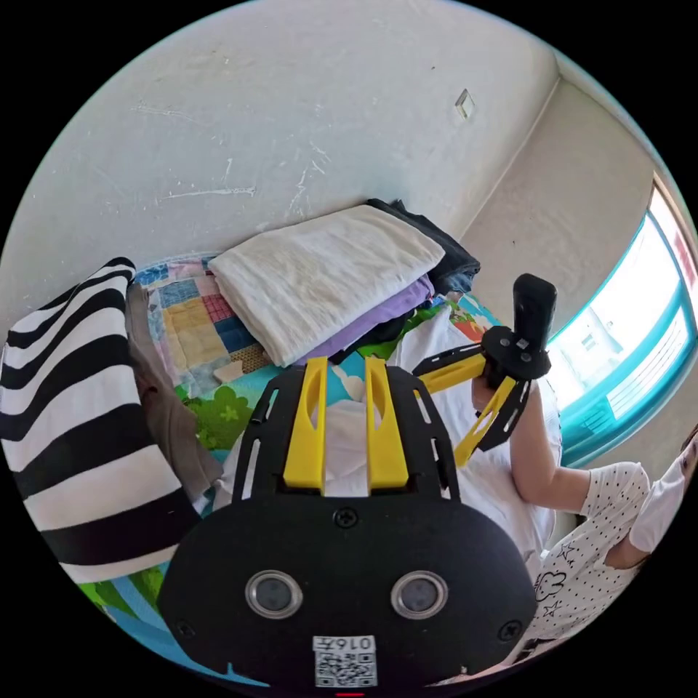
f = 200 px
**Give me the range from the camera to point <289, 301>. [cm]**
Roughly 26.5 cm.

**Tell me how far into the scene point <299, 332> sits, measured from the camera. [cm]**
About 24.7 cm from the camera.

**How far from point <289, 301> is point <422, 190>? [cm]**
That's roughly 78.2 cm.

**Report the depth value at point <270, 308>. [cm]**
It's roughly 25.0 cm from the lens.

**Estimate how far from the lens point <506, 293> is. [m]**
1.280 m from the camera.

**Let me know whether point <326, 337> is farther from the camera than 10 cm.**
Yes

